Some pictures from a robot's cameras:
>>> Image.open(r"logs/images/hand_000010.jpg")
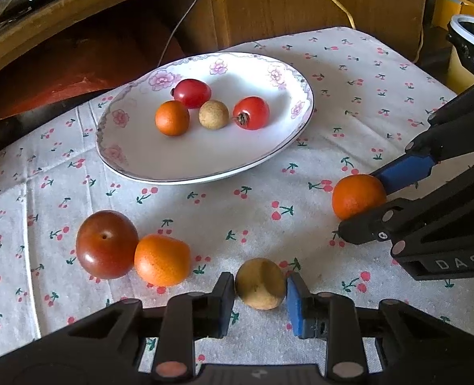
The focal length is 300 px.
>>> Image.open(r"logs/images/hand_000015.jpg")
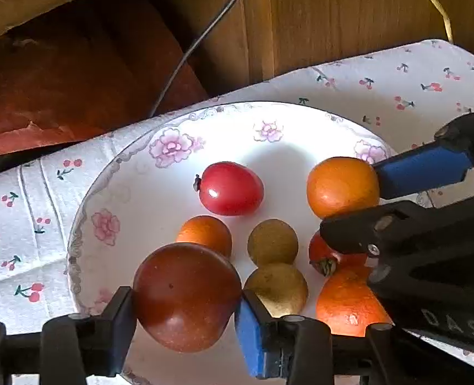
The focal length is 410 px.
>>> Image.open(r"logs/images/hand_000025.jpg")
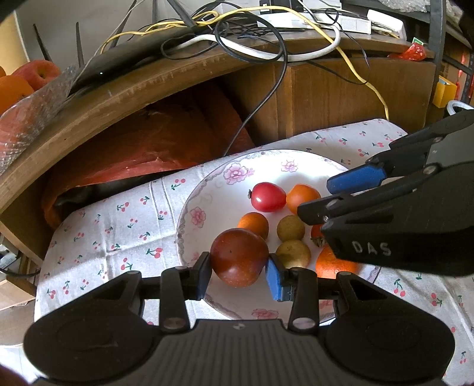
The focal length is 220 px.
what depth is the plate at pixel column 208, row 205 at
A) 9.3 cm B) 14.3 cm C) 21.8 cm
C
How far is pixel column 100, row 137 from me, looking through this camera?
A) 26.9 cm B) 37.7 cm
A
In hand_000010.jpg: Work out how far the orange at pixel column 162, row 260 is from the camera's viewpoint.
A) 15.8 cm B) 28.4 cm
A
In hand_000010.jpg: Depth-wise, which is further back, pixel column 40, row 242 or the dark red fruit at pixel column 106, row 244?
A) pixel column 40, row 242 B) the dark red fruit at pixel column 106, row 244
A
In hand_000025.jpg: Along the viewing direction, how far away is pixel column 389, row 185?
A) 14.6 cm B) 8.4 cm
B
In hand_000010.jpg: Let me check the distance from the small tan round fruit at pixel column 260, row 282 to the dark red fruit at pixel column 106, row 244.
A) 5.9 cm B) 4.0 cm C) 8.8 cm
C
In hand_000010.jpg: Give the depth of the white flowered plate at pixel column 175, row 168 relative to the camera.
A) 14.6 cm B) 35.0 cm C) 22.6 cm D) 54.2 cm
C
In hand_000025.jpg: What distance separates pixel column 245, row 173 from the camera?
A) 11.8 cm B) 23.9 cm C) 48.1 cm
B
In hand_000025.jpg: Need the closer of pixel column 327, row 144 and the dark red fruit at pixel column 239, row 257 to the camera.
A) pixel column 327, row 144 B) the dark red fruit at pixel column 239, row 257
B
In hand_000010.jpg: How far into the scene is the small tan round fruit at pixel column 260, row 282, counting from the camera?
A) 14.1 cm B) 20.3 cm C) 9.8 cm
A
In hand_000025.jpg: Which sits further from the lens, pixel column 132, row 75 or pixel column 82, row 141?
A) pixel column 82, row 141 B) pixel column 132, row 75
B
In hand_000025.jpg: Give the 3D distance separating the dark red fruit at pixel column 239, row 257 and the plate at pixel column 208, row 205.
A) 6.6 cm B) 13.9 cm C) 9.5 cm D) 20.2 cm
C
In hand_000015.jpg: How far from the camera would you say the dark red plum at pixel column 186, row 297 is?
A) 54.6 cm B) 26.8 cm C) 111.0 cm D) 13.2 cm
D
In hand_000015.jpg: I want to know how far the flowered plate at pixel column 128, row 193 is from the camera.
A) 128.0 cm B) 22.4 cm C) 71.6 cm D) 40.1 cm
B
